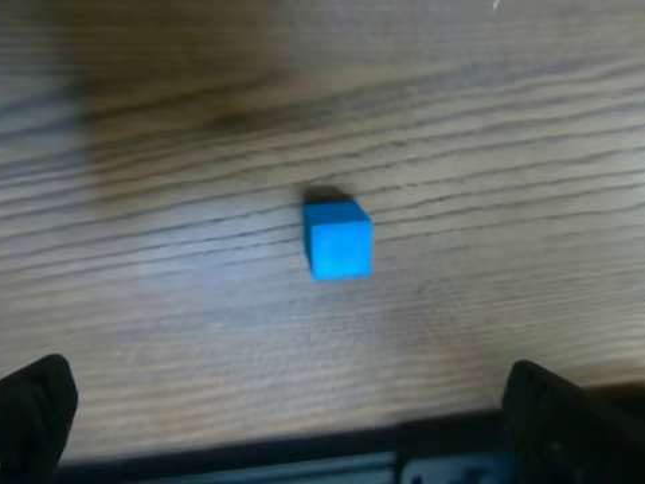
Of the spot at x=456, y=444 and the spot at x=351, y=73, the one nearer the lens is the spot at x=351, y=73.
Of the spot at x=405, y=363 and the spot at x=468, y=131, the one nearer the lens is the spot at x=468, y=131.
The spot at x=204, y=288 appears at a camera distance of 21.4 cm.
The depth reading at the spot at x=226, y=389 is 24.0 cm.
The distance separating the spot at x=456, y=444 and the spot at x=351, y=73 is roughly 22.0 cm.
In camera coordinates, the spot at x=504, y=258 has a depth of 24.0 cm.
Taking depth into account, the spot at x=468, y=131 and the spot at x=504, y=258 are 7.4 cm apart.
